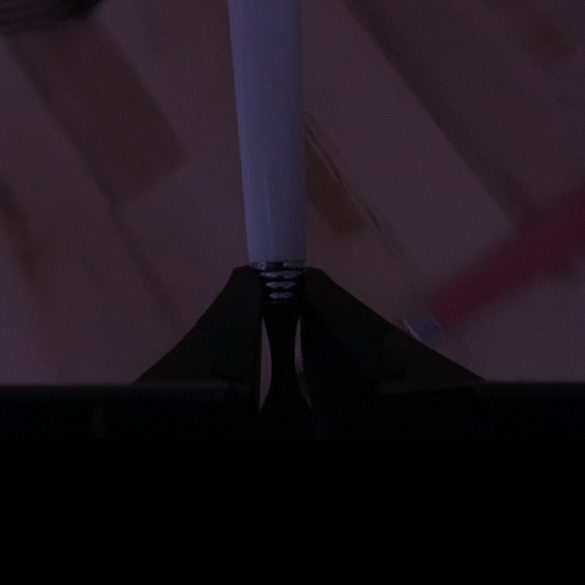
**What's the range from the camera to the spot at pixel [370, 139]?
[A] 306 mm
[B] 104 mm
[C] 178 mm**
C

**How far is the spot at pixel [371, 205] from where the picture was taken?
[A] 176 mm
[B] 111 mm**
A

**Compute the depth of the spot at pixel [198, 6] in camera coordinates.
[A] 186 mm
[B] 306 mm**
A

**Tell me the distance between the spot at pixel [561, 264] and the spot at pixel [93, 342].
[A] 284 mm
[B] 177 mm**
B

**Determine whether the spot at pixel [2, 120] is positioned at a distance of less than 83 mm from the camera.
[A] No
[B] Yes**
A

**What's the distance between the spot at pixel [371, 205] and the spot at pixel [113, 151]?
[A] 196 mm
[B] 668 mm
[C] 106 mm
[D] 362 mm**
C

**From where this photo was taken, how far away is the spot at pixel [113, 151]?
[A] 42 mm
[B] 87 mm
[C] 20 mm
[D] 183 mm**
D

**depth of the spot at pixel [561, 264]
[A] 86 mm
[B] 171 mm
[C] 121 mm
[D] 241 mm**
B

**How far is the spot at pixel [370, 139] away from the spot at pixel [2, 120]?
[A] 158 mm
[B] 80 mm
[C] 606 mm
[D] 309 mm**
A

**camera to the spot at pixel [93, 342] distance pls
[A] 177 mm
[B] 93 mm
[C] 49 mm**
A

